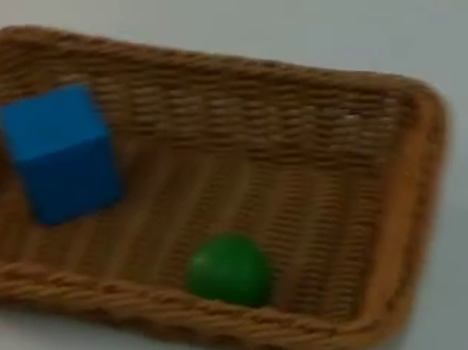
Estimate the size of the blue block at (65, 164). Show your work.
Real size ≈ 6.9 cm
Endpoints: (43, 95), (82, 214)
Apparent size = √((82 - 43)² + (214 - 95)²) = 125 px
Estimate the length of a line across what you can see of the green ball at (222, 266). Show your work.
Real size ≈ 4.0 cm
Endpoints: (191, 261), (270, 275)
Apparent size = √((270 - 191)² + (275 - 261)²) = 80 px
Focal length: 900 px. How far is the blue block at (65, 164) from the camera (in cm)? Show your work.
Depth = focal length × real size / apparent size = 900 × 6.9 / 125 = 49.7 cm
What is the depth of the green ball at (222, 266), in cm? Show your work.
Depth = focal length × real size / apparent size = 900 × 4.0 / 80 = 45.0 cm
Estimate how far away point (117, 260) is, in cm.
50.2
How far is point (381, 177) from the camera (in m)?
0.538
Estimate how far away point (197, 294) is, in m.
0.455
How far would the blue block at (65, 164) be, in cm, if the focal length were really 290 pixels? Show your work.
Depth = focal length × real size / apparent size = 290 × 6.9 / 125 = 16.0 cm
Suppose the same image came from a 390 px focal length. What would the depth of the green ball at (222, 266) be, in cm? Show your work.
Depth = focal length × real size / apparent size = 390 × 4.0 / 80 = 19.5 cm
